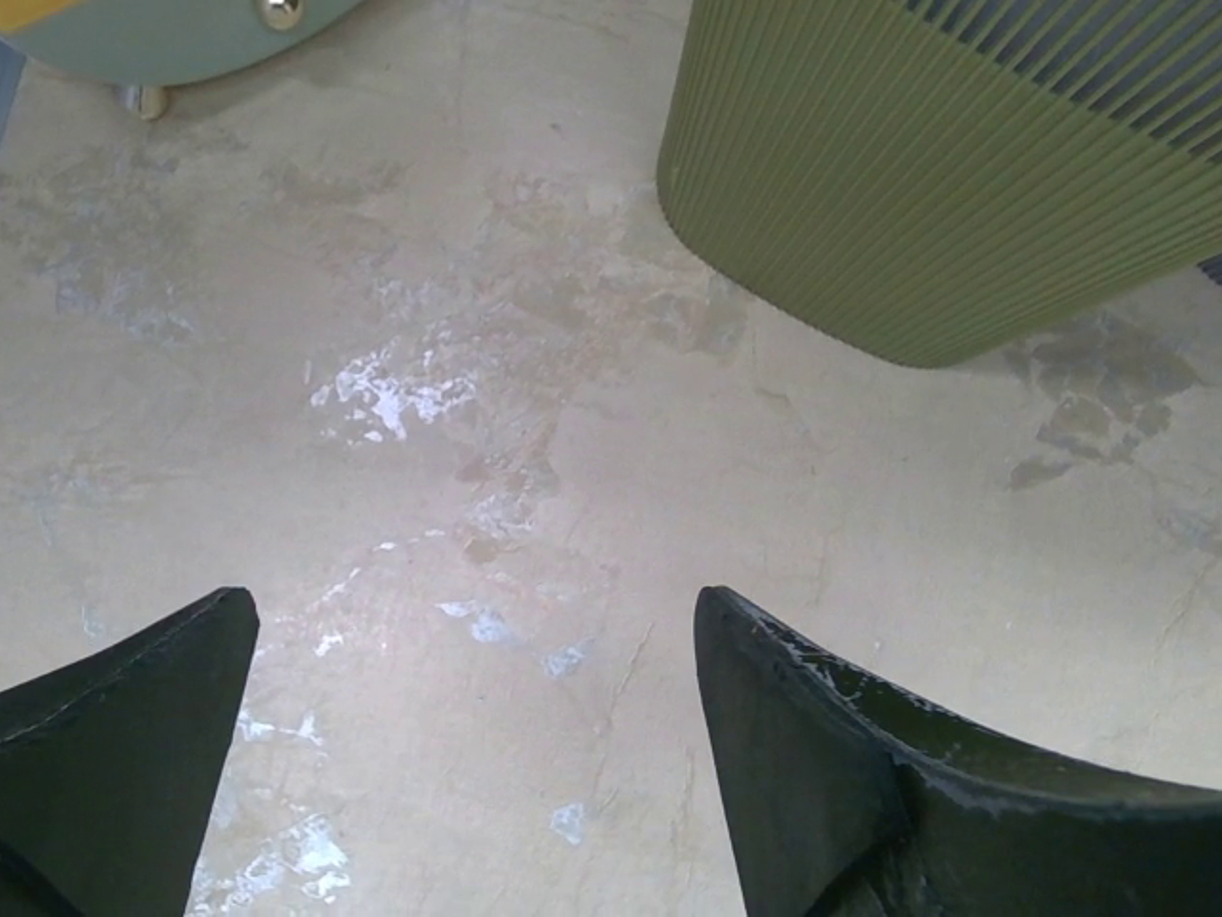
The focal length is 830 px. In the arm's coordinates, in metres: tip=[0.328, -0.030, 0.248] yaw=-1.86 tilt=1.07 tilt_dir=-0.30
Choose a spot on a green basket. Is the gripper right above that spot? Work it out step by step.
Green basket: pixel (949, 163)
Spot straight below the gripper: (490, 637)
Gap right in the image ≈ 0.144 m
Gap up in the image ≈ 0.142 m
Image right, in the arm's axes = (cos(yaw), sin(yaw)) = (cos(-1.86), sin(-1.86)) = (-0.285, -0.958)
Image up, in the arm's axes = (-sin(yaw), cos(yaw)) = (0.958, -0.285)
Move = gap right * image right + gap up * image up = 0.144 * (-0.285, -0.958) + 0.142 * (0.958, -0.285) = (0.095, -0.178) m
Target = tip + move = (0.328, -0.030) + (0.095, -0.178) = (0.423, -0.208) m
Distance to move = sqrt(0.095^2 + (-0.178)^2) = 0.202 m
Lined up (within 0.02 m)? 0.202 >= 0.02, so no
